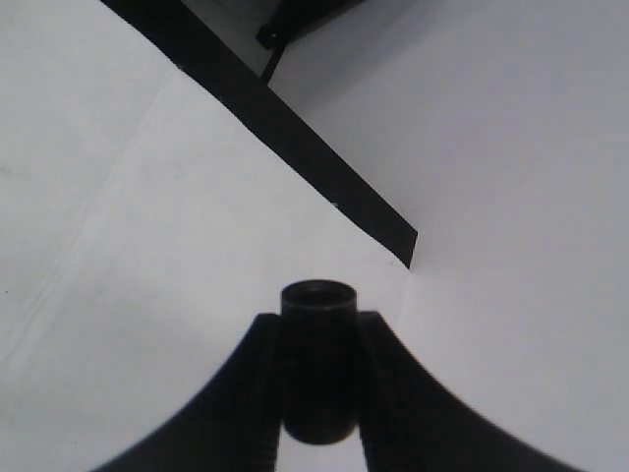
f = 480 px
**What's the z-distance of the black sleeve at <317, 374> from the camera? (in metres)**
Approximately 0.109 metres.

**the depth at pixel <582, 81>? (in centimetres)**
That's 61.7 centimetres.

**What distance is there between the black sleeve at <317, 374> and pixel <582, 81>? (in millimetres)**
Looks like 644 millimetres.

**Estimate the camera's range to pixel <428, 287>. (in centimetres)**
That's 61.3 centimetres.

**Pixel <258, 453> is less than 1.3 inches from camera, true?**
No

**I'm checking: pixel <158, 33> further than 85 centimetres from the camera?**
No

